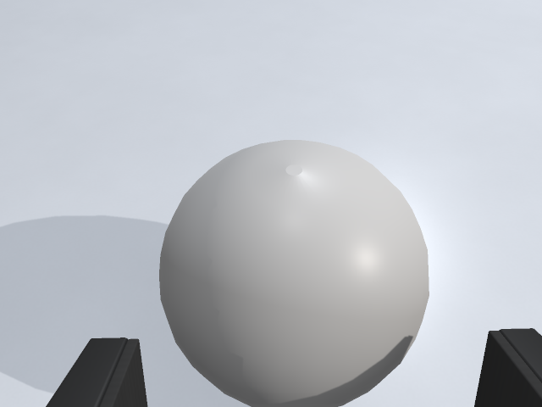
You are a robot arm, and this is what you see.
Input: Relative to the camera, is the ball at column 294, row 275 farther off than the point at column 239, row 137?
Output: Nope.
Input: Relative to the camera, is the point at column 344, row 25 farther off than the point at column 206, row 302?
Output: Yep.
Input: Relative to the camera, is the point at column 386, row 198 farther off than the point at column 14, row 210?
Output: Nope.
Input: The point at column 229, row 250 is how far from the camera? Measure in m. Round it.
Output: Its depth is about 0.09 meters.
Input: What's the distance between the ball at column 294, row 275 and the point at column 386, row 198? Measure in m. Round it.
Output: Approximately 0.03 meters.
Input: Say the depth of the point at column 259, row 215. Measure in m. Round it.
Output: That's 0.09 meters.
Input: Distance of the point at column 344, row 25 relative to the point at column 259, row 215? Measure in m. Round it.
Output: Approximately 0.26 meters.
